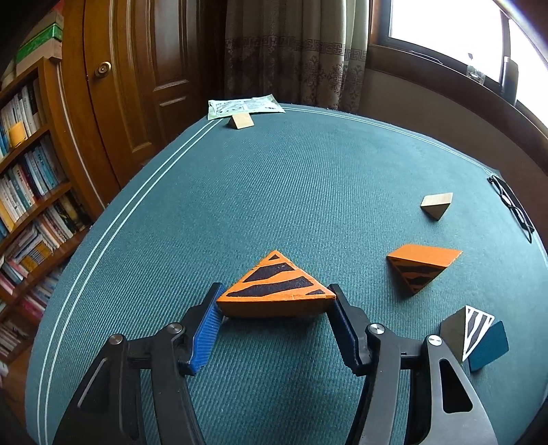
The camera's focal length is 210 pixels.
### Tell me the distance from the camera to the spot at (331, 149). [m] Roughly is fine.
roughly 0.26 m

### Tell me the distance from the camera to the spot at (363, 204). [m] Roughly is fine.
roughly 0.19 m

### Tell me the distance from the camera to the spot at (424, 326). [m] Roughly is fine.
roughly 0.11 m

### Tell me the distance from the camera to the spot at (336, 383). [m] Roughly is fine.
roughly 0.09 m

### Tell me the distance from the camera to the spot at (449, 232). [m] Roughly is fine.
roughly 0.17 m

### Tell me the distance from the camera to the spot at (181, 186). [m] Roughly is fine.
roughly 0.20 m

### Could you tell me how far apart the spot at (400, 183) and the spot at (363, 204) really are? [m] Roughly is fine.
roughly 0.08 m

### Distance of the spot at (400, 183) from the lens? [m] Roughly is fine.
roughly 0.22 m

